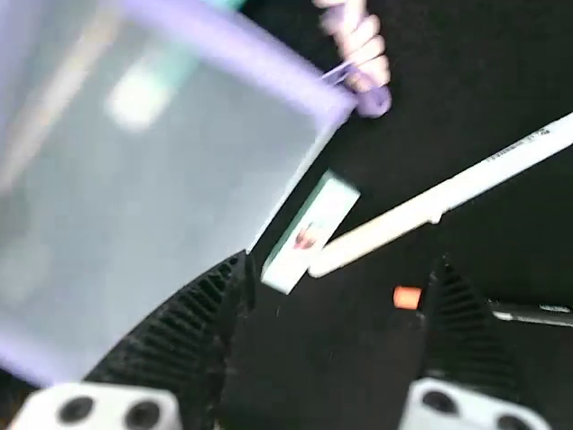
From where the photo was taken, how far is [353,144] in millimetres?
184

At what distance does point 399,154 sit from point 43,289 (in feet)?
0.62

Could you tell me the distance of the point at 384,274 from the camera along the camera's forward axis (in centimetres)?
20.8

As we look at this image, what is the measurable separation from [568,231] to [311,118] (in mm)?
137

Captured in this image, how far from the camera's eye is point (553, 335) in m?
0.22

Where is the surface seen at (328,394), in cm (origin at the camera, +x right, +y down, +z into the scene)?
(2.4, 10.3, 23.6)

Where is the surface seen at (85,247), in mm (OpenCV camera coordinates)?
(-100, 16, 202)

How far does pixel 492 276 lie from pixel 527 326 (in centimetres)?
3.9

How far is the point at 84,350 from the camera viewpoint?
0.733ft

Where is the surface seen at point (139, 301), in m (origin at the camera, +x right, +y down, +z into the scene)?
(-0.076, 0.045, 0.212)

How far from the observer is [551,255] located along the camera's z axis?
0.675 feet

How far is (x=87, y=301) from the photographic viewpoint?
8.36 inches

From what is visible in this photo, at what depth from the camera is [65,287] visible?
21.0 cm

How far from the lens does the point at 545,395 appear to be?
0.24 m

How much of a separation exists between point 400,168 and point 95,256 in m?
0.15

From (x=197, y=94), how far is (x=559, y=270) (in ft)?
0.65

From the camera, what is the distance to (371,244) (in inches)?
7.81

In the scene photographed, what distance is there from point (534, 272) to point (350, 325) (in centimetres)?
9.7
